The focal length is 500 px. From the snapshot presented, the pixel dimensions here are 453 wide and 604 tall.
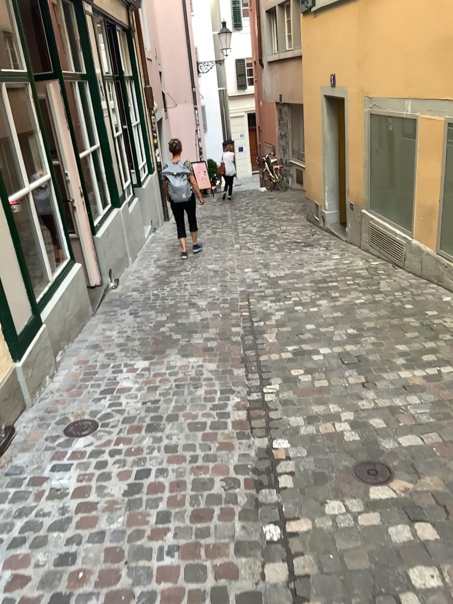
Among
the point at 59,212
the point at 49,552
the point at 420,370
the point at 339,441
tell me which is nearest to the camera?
the point at 49,552

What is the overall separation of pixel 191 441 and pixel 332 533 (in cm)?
92

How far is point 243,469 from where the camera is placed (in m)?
2.40

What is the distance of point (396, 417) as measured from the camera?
2.70 metres

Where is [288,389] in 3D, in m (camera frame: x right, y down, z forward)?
(0.39, 0.59, 3.15)

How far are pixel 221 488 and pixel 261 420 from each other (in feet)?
2.03

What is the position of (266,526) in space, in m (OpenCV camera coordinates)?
(0.17, 0.93, 2.03)

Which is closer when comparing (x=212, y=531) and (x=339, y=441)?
(x=212, y=531)

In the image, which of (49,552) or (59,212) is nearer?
(49,552)

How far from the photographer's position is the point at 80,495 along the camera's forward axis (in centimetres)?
226

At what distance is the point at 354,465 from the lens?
7.75 feet

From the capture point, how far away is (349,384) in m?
3.13

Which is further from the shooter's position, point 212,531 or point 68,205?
point 68,205

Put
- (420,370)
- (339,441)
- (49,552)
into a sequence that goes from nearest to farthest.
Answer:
(49,552) → (339,441) → (420,370)

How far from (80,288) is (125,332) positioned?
2.18 ft

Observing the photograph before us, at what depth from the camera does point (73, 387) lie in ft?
10.9

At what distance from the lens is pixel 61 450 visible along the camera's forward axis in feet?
8.52

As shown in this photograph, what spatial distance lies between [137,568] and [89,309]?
3.28m

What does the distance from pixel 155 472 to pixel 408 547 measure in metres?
1.15

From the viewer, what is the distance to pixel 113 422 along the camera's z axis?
286 centimetres

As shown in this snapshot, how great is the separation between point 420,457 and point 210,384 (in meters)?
1.39

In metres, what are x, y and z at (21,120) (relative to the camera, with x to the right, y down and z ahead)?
(-1.49, -1.28, 3.67)

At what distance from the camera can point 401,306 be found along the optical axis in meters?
4.38
